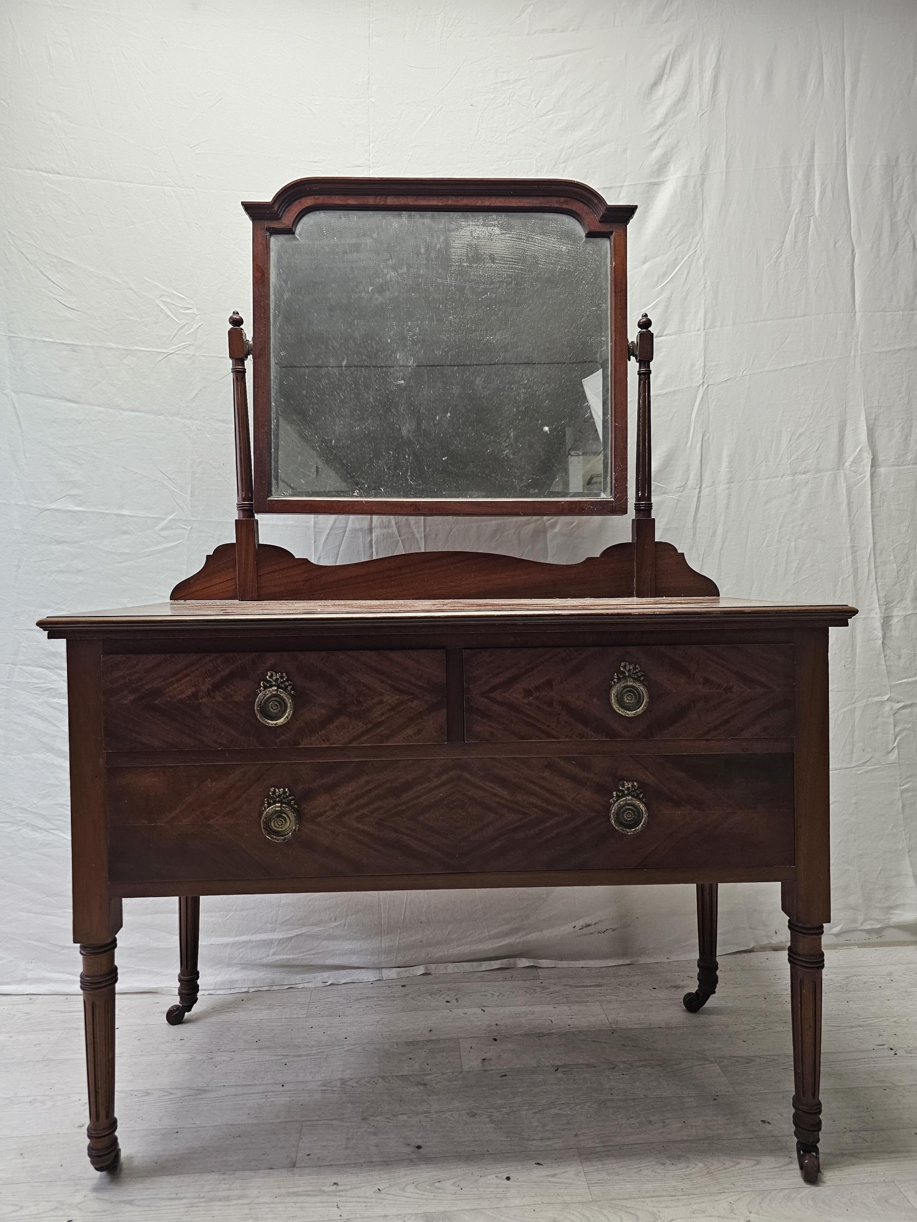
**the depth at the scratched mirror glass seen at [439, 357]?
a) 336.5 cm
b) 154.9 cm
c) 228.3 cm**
b) 154.9 cm

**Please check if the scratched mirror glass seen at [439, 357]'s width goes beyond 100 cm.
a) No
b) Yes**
a) No

